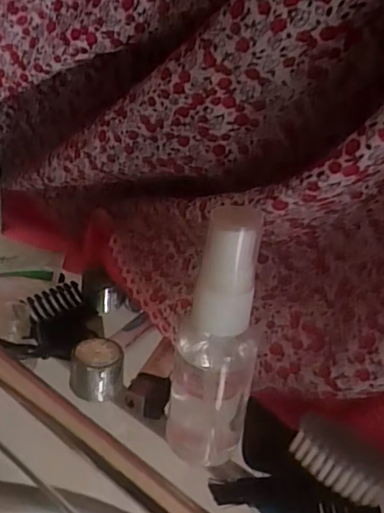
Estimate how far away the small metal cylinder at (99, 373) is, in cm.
24.4
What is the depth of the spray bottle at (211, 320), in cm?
20.6
